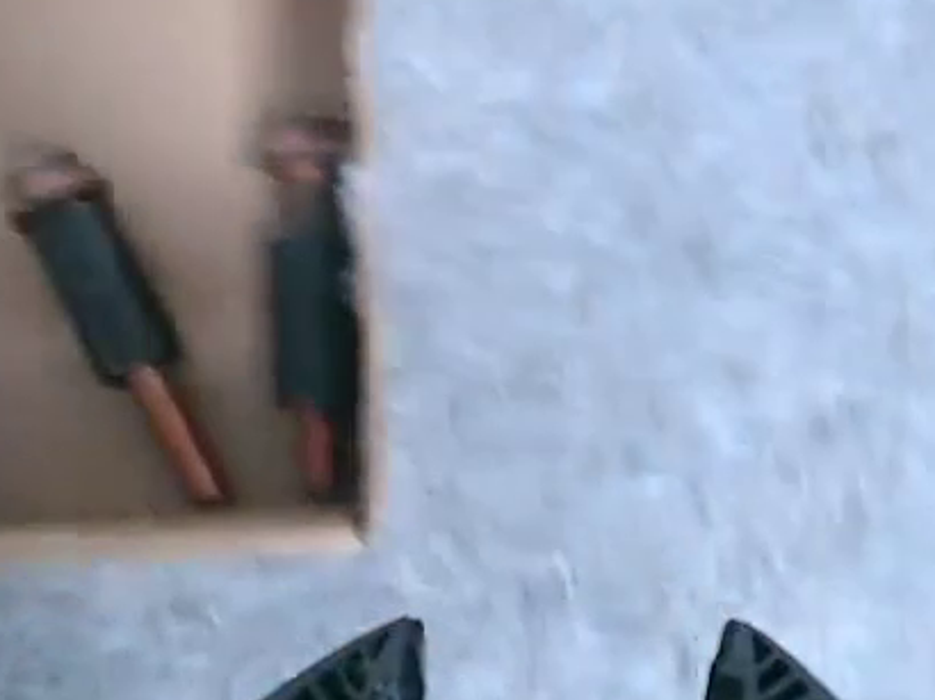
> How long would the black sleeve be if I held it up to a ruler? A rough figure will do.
Roughly 3 centimeters
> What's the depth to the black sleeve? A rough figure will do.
Roughly 20 centimeters
